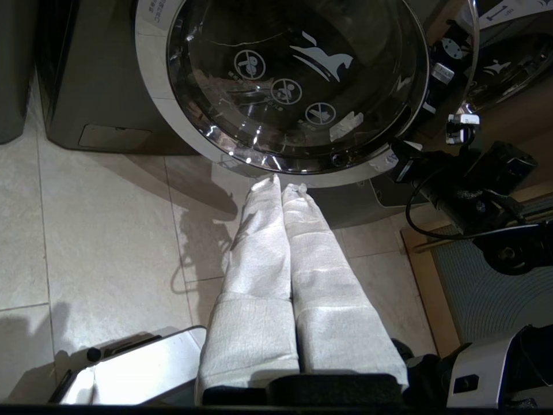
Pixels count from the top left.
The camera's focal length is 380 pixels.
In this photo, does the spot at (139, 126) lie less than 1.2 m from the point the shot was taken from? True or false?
true
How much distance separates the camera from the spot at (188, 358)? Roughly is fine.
around 0.71 m
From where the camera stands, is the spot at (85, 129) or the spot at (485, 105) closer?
the spot at (85, 129)
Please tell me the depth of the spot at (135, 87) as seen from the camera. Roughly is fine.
around 0.78 m
